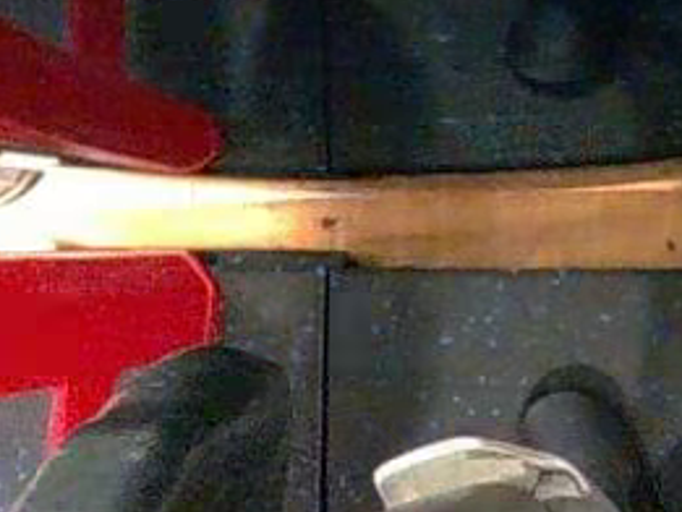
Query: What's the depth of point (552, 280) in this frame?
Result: 62.8 centimetres
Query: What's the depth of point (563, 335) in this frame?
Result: 62.1 centimetres
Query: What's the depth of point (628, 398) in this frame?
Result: 60.4 centimetres
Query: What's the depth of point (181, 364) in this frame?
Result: 8.8 centimetres
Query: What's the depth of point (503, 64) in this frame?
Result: 60.9 centimetres
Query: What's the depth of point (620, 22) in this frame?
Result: 57.9 centimetres
